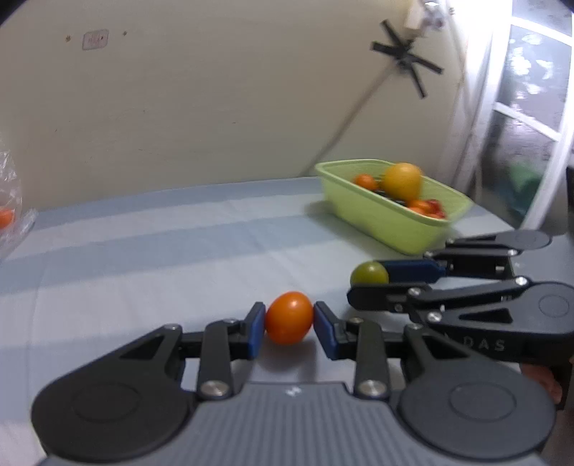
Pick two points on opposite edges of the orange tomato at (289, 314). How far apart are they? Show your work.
Actual size ≈ 3.0 cm
Opposite edges: (289, 291), (289, 344)
Apparent size = 344 − 291 = 53 px
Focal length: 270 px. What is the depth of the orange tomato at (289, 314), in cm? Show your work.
Depth = focal length × actual size / apparent size = 270 × 3.0 / 53 = 15.3 cm
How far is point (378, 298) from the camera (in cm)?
14.7
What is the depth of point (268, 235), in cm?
26.6
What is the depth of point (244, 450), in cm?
4.0
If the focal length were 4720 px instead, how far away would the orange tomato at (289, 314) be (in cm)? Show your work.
Depth = focal length × actual size / apparent size = 4720 × 3.0 / 53 = 267.2 cm
